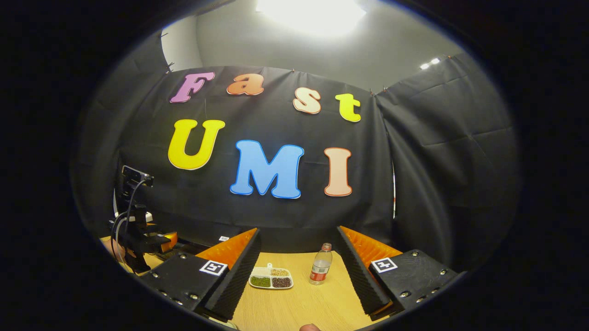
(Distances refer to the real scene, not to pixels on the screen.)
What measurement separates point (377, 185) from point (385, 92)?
34.22 inches

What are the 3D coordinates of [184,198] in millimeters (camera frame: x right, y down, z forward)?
(-549, 166, 553)

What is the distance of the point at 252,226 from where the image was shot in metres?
0.61

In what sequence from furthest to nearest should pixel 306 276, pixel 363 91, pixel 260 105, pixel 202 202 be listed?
pixel 363 91
pixel 260 105
pixel 202 202
pixel 306 276

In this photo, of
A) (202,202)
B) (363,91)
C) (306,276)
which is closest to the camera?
(306,276)

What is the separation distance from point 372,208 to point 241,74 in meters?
1.27

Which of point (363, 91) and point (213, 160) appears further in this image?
point (363, 91)

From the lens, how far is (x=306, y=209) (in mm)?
680

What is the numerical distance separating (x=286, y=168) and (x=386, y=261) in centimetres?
63.9

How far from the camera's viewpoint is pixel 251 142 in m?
0.67

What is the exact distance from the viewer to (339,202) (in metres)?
0.73

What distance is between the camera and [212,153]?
61.8 centimetres

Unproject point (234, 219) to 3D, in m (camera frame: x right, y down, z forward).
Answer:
(-0.280, 0.261, 0.595)

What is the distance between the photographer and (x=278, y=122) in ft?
2.38

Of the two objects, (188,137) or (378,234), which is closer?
(188,137)

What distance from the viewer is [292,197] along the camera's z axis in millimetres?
671

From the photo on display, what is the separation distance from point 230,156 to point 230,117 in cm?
23.7

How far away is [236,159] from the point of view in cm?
64.3

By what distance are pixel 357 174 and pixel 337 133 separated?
11.64 inches

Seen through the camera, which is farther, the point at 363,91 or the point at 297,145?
the point at 363,91

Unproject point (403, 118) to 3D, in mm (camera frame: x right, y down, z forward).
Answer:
(740, -394, 768)

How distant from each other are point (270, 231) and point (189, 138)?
2.175 ft

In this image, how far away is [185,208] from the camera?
0.55 metres
